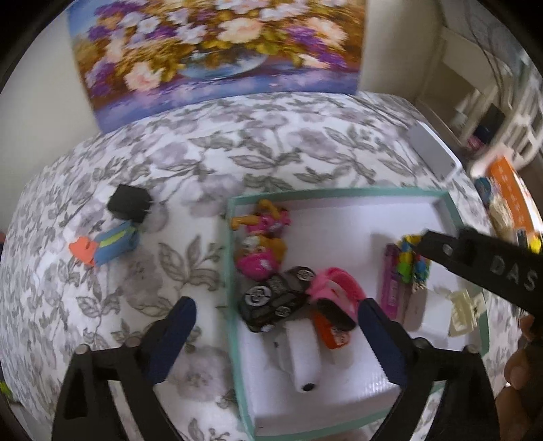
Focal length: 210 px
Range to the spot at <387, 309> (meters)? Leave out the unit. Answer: 0.172
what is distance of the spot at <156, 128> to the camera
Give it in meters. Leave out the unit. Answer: 0.302
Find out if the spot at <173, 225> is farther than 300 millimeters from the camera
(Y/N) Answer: N
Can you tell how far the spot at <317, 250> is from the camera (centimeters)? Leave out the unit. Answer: 20.8
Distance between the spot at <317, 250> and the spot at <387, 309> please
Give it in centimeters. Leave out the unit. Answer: 9.4
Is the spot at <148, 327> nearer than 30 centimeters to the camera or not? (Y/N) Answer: Y
